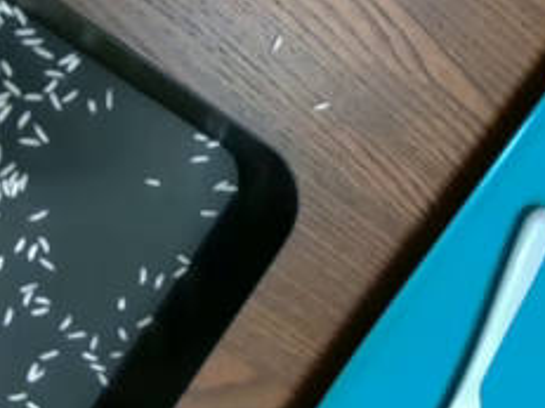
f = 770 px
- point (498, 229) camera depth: 35.8cm.
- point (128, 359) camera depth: 31.3cm.
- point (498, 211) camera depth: 35.5cm.
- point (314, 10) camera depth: 30.3cm.
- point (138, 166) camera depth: 29.5cm.
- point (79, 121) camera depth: 28.4cm.
